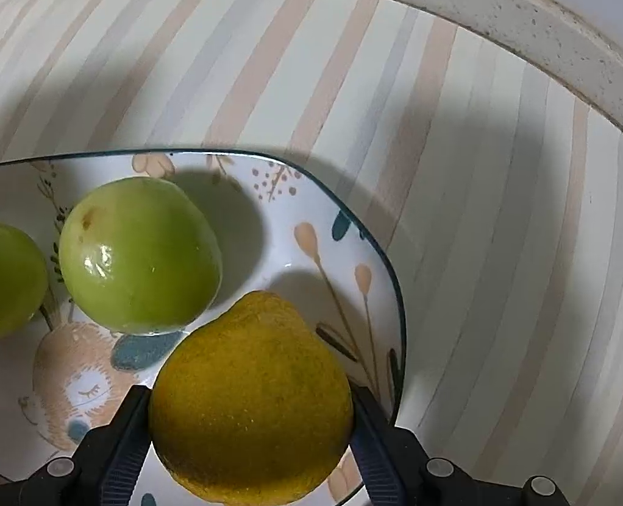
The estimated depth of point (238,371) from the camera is 3.5 in.
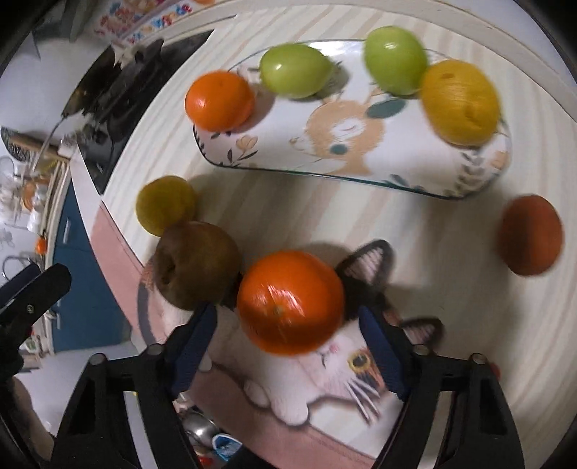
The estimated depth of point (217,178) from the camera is 7.8 in.
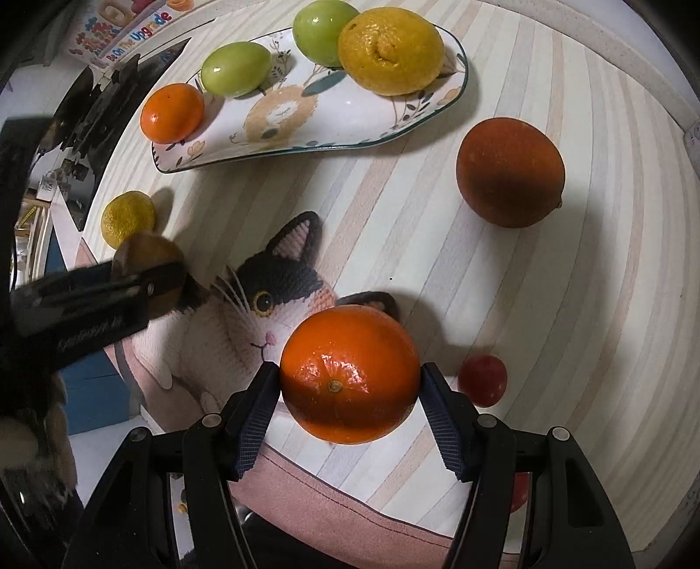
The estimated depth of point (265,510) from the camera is 6.3 in.
